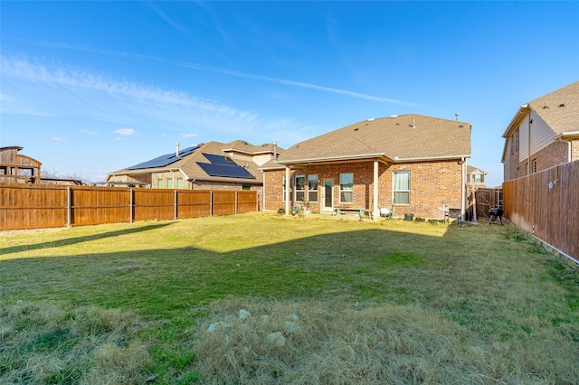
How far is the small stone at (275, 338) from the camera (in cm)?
263.9
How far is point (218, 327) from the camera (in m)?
2.842
